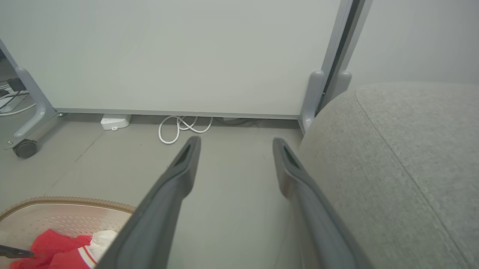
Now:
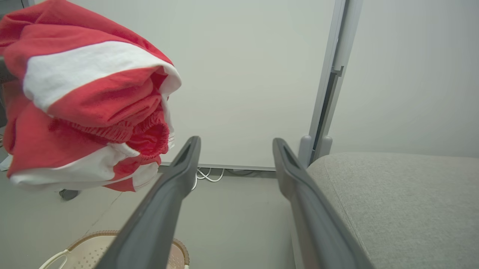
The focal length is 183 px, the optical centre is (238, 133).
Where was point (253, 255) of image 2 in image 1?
[245, 218]
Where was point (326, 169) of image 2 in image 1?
[363, 105]
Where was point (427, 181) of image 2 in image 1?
out of view
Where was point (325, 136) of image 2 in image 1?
[343, 72]
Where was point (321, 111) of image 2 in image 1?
[343, 33]
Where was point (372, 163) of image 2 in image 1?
[441, 94]
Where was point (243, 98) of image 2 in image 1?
[232, 11]
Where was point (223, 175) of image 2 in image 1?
[211, 125]
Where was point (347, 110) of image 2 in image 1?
[379, 33]
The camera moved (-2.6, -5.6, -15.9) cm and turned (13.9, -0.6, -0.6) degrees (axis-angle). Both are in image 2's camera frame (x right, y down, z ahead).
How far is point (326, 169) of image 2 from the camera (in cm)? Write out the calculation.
Match in image 1: (363, 105)
Lens distortion: small
With the camera's turn undone = (363, 105) rotated by (-13.9, 0.6, 0.6) degrees = (365, 151)
Disparity in x = 365 − 326 = 39 px
Pixels from centre = 365 − 238 = 127 px
Depth = (focal length × move right − pixels from centre × move ahead) / disparity = (183 × (-2.6) − 127 × (-15.9)) / 39 = (-475.8 − (-2019.3)) / 39 = 1543.5 / 39 = 39.6 cm
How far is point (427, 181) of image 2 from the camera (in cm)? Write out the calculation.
Match in image 1: out of view, so can't triangulate
Estimated depth ≈ 30.3 cm
